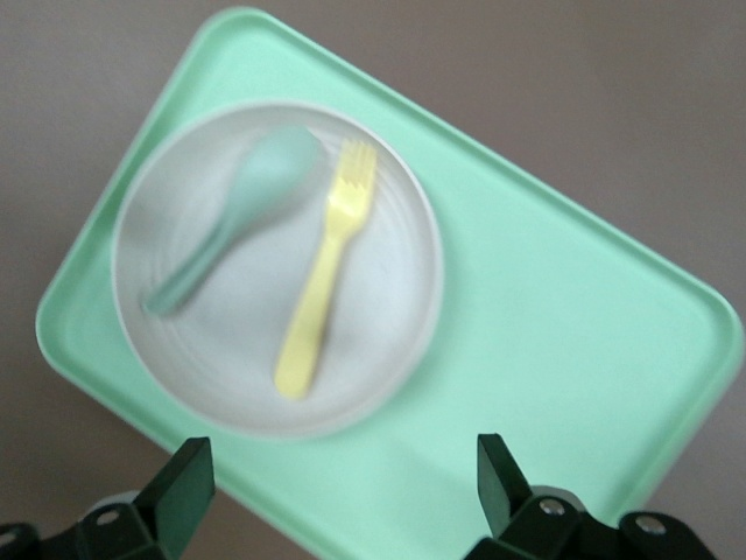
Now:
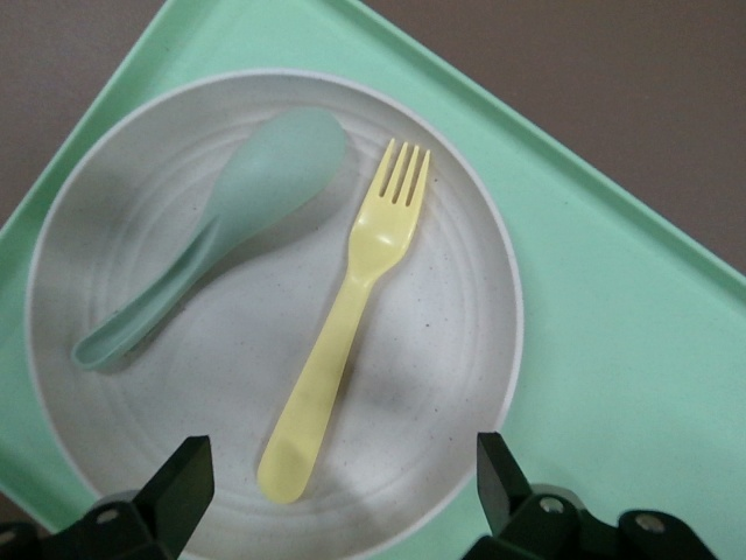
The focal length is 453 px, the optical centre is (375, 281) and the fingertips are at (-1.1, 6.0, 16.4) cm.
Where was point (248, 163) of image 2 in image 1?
[252, 167]
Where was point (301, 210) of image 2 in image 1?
[291, 196]
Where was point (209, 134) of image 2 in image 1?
[223, 148]
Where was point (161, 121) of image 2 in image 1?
[190, 142]
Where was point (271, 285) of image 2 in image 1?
[273, 248]
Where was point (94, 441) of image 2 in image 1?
[164, 363]
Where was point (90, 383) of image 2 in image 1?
[156, 325]
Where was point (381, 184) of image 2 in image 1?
[343, 174]
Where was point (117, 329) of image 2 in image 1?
[171, 287]
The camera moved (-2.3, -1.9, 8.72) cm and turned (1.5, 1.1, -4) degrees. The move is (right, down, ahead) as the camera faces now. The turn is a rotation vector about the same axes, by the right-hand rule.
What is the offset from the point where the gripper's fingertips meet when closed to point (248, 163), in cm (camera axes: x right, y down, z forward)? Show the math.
In image 1: (252, 167)
Lens distortion: small
Corrected for the turn = (252, 167) rotated by (-1.5, -1.1, 4) degrees = (251, 170)
Parallax in y = 170 - 163 = 7 px, too small to triangulate
Depth by eye ≈ 17.8 cm
Right of the camera = (x - centre x) * depth / focal length = (248 - 375) * 17.8 / 453 = -5.0 cm
Down from the camera = (y - centre y) * depth / focal length = (163 - 281) * 17.8 / 453 = -4.6 cm
From the fingertips = (right, down, depth) - fingertips = (-5.0, -4.6, 17.8) - (-1.1, 6.0, 16.4) = (-3.9, -10.6, 1.4) cm
Between the fingers? no
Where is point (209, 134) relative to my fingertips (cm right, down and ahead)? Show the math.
In image 1: (223, 148)
Lens distortion: small
Corrected for the turn = (223, 148) rotated by (-1.5, -1.1, 4) degrees = (224, 149)
Parallax in x = 224 - 209 = 15 px
Pixels from centre = 224 - 375 = -151 px
Depth = (focal length * move right - pixels from centre * move ahead) / parallax = (453 * (-2.3) - (-151) * 8.72) / 15 = (-1041.9 - (-1316.72)) / 15 = 274.82 / 15 = 18.3 cm
Right of the camera = (x - centre x) * depth / focal length = (209 - 375) * 18.3 / 453 = -6.7 cm
Down from the camera = (y - centre y) * depth / focal length = (134 - 281) * 18.3 / 453 = -5.9 cm
From the fingertips = (right, down, depth) - fingertips = (-6.7, -5.9, 18.3) - (-1.1, 6.0, 16.4) = (-5.6, -11.9, 1.9) cm
Between the fingers? no
